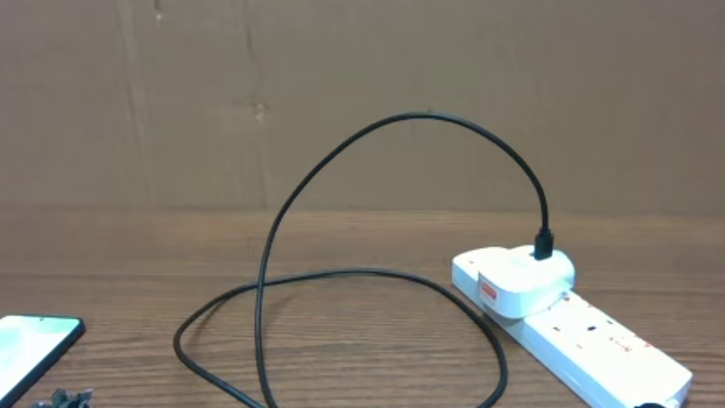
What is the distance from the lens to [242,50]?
0.581m

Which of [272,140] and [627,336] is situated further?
[272,140]

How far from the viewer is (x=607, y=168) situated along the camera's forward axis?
590 mm

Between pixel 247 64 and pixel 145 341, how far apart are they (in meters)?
0.313

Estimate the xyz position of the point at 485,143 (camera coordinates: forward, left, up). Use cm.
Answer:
(59.4, -13.7, 6.6)

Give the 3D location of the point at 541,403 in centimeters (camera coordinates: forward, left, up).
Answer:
(33.5, -11.6, -12.9)

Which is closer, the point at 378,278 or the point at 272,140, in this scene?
the point at 378,278

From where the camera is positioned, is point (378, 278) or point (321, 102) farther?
point (321, 102)

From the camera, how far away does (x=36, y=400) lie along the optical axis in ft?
1.162

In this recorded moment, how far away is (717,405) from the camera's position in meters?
0.326

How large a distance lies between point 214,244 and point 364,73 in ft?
0.791

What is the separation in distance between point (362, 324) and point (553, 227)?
10.45 inches

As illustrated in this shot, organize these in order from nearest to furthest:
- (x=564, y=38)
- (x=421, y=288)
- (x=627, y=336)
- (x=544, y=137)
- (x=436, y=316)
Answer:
1. (x=627, y=336)
2. (x=436, y=316)
3. (x=421, y=288)
4. (x=564, y=38)
5. (x=544, y=137)

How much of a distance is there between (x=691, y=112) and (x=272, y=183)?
46.5 centimetres

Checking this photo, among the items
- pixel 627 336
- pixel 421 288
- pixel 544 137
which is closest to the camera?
pixel 627 336

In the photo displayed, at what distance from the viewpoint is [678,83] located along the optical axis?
1.798 feet

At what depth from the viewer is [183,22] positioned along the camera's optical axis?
0.575 m

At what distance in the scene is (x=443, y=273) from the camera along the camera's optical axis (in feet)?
1.610

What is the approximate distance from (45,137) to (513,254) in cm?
55.9

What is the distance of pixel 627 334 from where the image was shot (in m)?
0.356

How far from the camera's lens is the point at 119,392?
361 mm

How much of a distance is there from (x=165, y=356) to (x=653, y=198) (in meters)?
0.532

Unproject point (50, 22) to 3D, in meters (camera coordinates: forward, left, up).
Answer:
(0.588, 0.337, 0.196)
